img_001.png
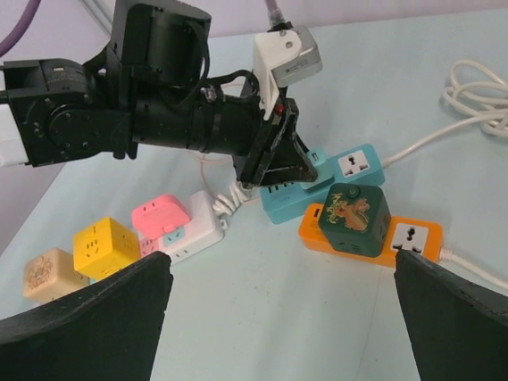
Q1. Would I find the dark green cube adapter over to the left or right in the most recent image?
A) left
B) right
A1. B

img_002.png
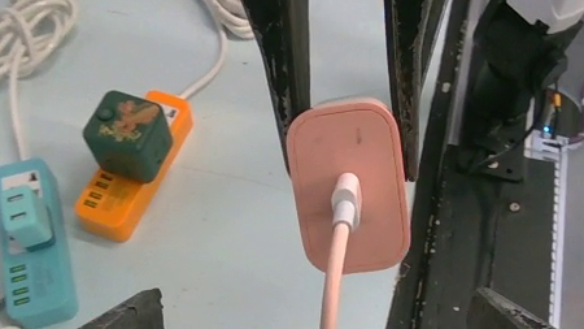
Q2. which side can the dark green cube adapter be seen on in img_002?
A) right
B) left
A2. B

